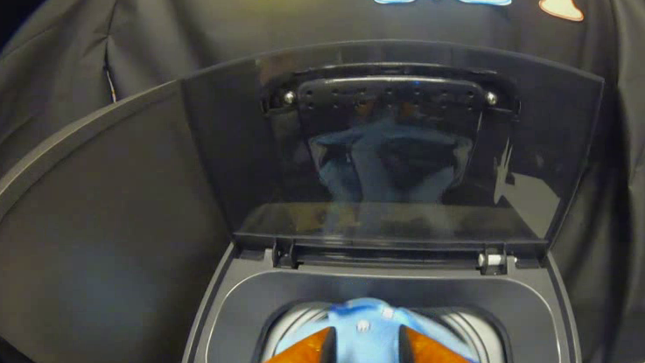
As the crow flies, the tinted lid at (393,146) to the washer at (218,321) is 0.255 m.
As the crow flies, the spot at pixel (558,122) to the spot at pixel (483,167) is 0.079 m.
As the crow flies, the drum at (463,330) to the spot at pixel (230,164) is 0.313 m.
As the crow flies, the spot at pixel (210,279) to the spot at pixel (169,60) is 0.823 m.
